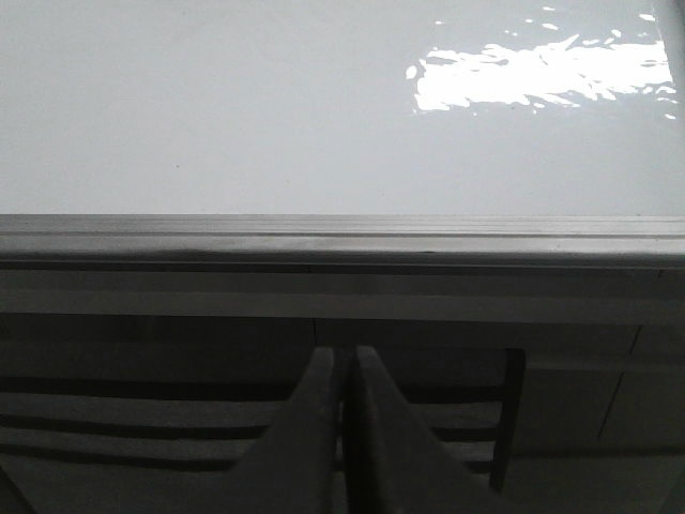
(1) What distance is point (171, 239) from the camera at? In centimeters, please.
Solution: The camera is 24.4 centimeters from point (171, 239).
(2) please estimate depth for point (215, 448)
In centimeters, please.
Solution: I'd estimate 40.8 centimeters.
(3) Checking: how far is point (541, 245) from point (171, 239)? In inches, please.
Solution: I get 6.5 inches.
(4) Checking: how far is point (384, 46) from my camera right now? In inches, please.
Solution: 10.2 inches or so.
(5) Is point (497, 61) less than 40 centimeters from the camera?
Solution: Yep.
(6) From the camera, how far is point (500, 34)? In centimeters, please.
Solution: It's about 25.5 centimeters away.
